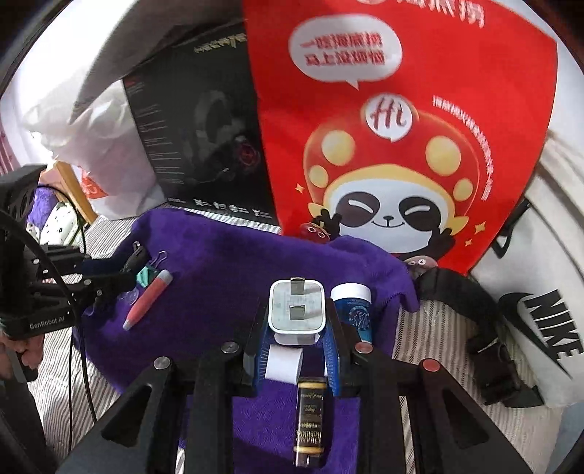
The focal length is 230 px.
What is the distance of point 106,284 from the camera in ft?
0.437

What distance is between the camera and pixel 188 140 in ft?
0.708

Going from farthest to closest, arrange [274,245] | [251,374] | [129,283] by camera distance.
[274,245], [129,283], [251,374]

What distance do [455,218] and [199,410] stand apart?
0.206 m

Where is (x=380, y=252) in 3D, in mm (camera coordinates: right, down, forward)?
(74, 5, 186)

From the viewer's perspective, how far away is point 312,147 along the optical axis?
6.45 inches

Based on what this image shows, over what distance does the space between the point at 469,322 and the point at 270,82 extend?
0.289m

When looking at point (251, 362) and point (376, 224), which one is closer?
point (251, 362)

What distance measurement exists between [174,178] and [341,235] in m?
0.242

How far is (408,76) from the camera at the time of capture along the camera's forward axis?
0.097 metres

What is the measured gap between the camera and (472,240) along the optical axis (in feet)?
0.531

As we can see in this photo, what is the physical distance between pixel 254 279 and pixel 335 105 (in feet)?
0.575

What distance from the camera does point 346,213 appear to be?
0.194 metres

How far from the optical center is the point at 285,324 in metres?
0.096

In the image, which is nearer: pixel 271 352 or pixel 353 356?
pixel 353 356

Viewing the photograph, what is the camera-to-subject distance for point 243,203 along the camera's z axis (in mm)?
268

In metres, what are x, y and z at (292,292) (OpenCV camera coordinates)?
(-0.002, 0.022, 0.105)

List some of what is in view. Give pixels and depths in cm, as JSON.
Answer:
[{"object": "white square charger plug", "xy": [295, 310], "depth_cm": 9.7}]
